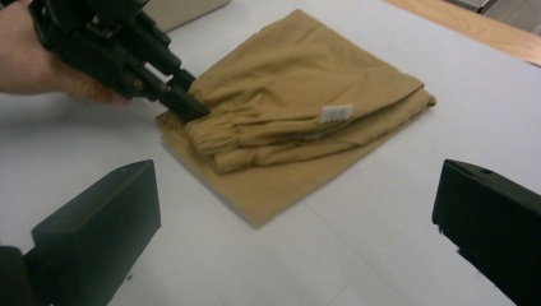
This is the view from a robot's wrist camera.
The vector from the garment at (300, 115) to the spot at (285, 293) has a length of 13.6 cm.
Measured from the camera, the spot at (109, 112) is 28.9 cm away.
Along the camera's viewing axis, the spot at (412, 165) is 24.0 cm out.
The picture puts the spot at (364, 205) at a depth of 22.0 cm.
